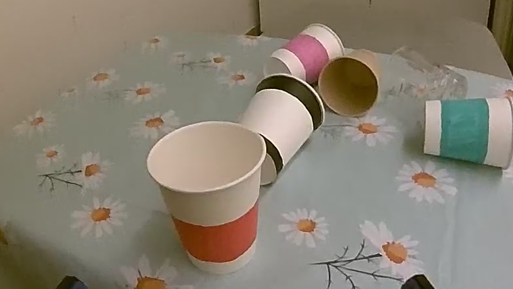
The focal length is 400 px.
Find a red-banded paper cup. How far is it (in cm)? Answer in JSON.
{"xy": [214, 210], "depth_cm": 23.9}
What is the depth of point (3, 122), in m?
0.779
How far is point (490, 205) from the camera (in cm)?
31.5
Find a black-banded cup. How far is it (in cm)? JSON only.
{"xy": [286, 124], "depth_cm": 35.0}
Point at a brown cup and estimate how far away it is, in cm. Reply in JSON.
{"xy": [352, 81], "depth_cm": 43.8}
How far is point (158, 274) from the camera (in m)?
0.291
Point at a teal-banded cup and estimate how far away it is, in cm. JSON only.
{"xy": [467, 131], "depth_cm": 33.1}
